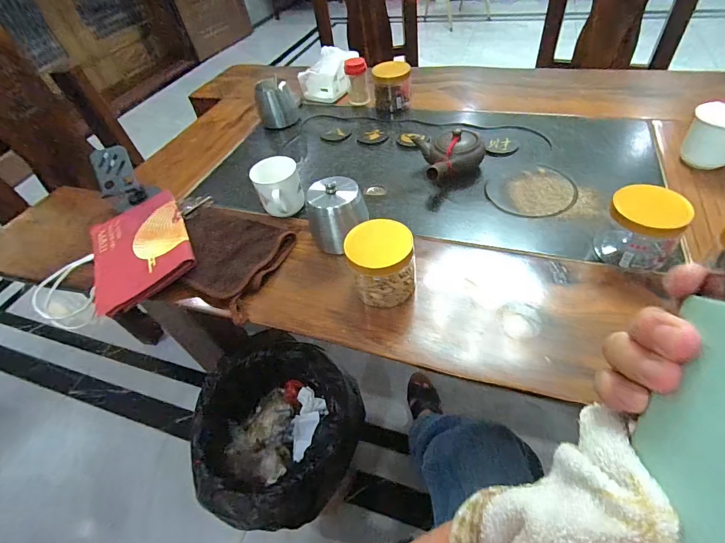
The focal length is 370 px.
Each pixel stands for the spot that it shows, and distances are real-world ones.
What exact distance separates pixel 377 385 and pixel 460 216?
2.204ft

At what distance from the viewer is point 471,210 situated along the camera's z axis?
0.58 metres

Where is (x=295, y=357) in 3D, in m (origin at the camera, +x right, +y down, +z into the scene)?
(-0.150, 0.192, 0.855)

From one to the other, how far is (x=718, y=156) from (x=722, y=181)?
0.135ft

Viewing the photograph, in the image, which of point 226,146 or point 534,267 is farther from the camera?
point 226,146

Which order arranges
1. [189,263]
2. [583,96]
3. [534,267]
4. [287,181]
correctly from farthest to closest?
[583,96] > [287,181] > [189,263] > [534,267]

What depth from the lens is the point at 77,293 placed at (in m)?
0.62

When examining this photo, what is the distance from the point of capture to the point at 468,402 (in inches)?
38.12

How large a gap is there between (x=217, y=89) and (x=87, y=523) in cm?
116.2

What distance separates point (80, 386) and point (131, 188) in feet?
3.07

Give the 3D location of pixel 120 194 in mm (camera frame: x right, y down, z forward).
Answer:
(-436, -140, 693)

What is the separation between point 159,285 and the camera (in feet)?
1.72

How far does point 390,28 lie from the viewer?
4.973 feet

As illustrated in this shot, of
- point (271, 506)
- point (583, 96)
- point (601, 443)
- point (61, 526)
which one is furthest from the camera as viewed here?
point (61, 526)

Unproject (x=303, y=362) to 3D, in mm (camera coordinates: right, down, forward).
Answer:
(-131, 204, 853)

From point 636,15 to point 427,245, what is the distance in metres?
1.21

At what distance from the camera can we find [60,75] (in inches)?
41.39

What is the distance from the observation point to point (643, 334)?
17.0 centimetres

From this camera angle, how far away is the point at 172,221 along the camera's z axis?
609mm

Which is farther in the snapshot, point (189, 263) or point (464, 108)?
point (464, 108)

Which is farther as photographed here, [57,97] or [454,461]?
[57,97]

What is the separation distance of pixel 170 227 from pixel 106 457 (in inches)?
33.23

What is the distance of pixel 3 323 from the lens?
4.820 feet
